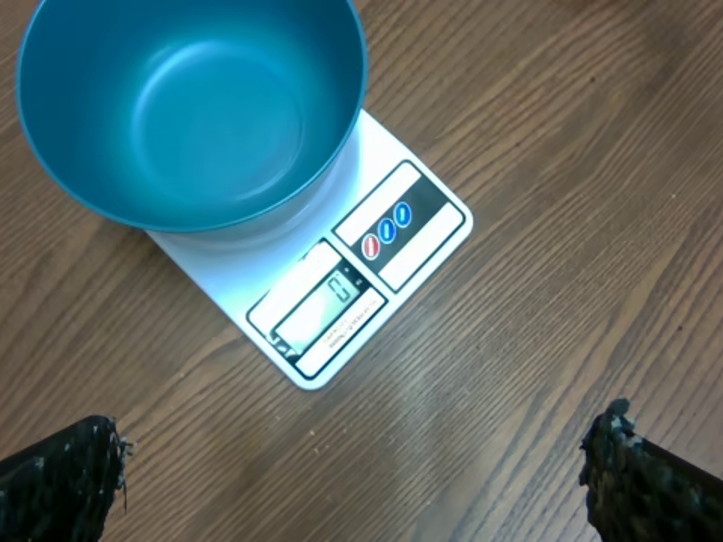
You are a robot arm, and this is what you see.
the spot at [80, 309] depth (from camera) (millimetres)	309
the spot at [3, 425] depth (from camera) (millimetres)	294
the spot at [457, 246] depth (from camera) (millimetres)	322
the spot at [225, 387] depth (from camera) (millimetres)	301
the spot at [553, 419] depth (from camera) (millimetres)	301
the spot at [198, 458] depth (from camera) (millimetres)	292
